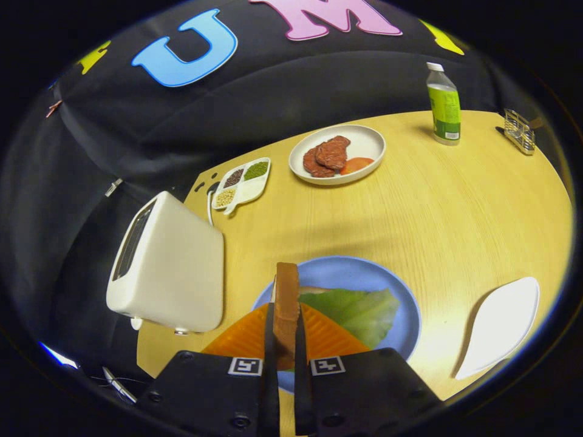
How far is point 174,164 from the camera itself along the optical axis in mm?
681

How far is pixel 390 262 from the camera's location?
0.221 metres

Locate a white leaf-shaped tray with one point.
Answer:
(500, 324)

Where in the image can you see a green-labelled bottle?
(444, 105)

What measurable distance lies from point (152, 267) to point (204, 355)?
16.7 cm

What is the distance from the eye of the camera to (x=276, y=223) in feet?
1.129

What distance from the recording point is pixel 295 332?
0.101 meters

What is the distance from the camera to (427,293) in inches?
6.86

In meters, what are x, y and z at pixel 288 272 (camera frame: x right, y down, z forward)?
(-0.002, 0.045, 0.140)

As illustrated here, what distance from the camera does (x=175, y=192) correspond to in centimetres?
80.8

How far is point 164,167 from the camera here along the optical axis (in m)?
0.688

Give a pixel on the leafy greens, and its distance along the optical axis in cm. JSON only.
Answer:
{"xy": [357, 310], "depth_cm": 18.0}

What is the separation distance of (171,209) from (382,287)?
302 mm

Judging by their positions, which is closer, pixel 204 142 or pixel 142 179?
pixel 204 142

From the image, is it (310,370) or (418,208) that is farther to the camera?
(418,208)

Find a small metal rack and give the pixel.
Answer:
[519, 130]

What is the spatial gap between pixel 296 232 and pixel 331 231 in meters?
0.059

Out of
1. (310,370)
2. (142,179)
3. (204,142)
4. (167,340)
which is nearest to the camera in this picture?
(310,370)

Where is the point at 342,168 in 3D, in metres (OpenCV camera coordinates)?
(0.092, -0.103, 0.339)

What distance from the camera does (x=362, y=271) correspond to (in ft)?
0.706

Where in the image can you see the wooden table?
(458, 212)

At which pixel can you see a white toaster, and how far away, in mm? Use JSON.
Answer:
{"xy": [170, 264], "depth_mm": 206}

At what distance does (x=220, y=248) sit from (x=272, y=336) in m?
0.252
